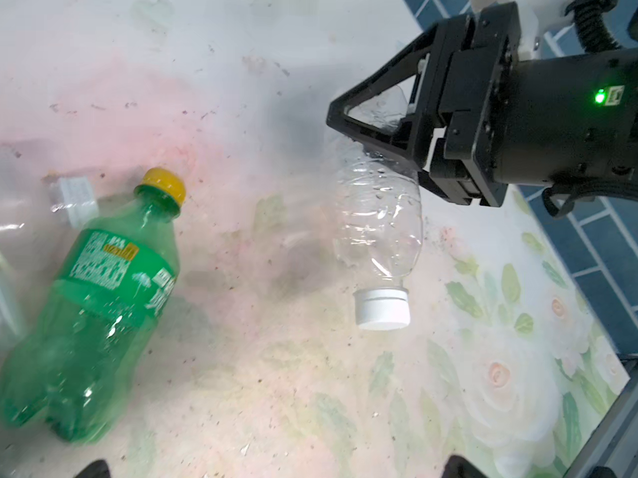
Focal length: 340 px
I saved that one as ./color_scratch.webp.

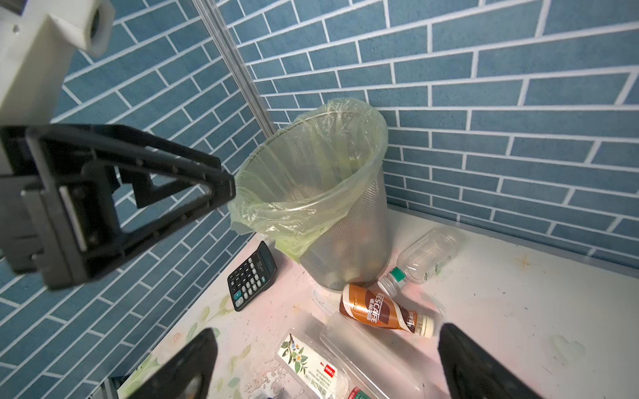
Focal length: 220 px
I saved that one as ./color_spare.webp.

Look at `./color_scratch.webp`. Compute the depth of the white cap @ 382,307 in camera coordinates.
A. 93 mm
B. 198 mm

B.

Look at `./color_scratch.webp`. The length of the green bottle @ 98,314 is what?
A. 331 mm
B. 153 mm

B.

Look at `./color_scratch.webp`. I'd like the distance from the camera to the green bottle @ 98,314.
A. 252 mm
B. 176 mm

B.

